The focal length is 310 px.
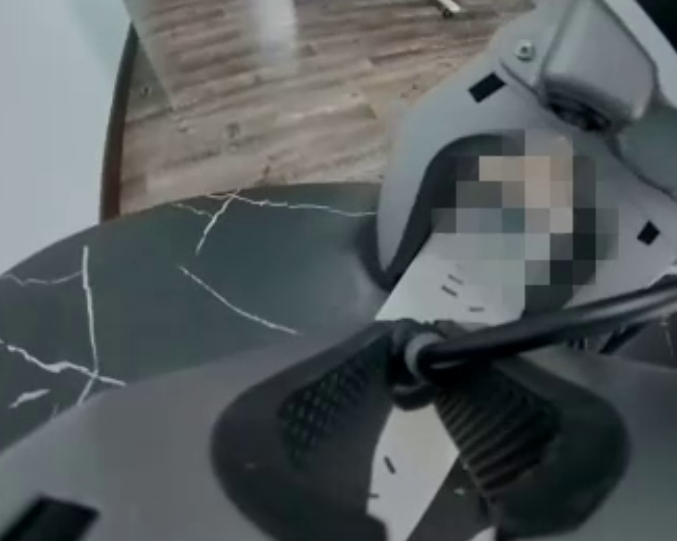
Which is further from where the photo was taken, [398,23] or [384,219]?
[398,23]

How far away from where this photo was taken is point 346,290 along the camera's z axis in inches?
6.29

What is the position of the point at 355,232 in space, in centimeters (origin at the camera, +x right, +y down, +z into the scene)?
(0.9, -2.0, 16.9)

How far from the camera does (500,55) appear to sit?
0.196 ft

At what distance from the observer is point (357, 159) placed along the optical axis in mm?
1055

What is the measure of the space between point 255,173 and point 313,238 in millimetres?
968

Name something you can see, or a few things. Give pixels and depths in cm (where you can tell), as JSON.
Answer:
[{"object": "cord", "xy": [613, 302]}, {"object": "white power strip", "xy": [457, 290], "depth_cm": 12.9}, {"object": "dark plug", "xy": [409, 354]}]

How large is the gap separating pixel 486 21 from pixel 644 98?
6.874 feet

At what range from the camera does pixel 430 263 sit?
13.3cm

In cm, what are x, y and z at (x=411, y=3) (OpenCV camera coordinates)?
(37.9, -156.7, 137.3)

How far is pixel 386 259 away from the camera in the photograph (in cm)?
13.9

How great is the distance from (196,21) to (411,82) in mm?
1234

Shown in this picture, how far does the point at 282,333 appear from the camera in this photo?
0.15 metres

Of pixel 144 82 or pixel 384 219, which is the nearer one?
pixel 384 219

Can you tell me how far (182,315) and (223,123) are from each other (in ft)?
3.83

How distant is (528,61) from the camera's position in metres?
0.05

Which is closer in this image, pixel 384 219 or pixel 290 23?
pixel 384 219

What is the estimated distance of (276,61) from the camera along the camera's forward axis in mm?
1207
